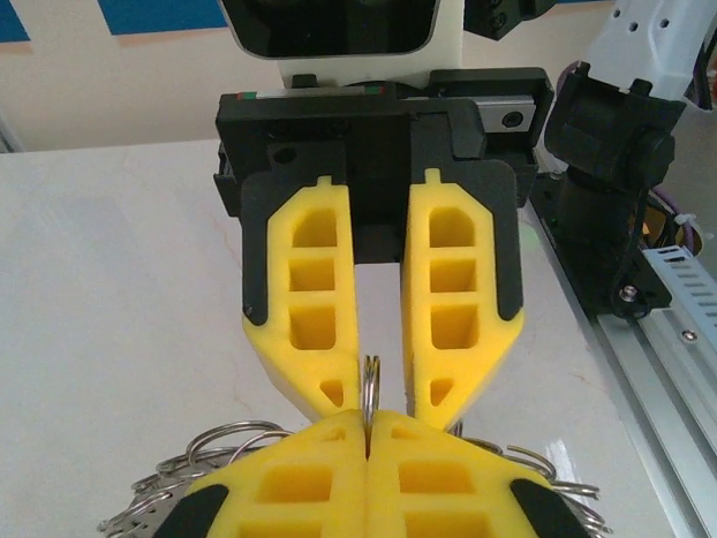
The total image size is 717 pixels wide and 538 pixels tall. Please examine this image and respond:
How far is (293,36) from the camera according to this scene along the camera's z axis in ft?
0.342

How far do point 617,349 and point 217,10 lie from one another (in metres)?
0.597

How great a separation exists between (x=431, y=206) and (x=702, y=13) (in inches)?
11.96

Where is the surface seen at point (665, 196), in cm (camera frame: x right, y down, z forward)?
(30.8, -7.3, 44.7)

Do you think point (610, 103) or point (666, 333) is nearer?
point (610, 103)

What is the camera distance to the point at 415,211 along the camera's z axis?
11.0 cm

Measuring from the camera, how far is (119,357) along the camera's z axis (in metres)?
0.363

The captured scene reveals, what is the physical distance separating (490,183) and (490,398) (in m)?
0.240

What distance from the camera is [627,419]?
0.977 feet

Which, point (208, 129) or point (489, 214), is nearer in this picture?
point (489, 214)

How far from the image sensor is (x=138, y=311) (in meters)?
0.398

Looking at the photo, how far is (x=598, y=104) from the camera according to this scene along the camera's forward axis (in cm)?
32.5

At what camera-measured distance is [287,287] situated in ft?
0.347

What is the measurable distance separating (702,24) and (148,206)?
524 mm

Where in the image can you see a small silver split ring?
(369, 383)

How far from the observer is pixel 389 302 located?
0.386 metres

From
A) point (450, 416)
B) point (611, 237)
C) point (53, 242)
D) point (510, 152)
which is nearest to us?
point (450, 416)

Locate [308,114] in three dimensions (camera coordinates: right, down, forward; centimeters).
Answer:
(-1.3, -4.1, 11.9)
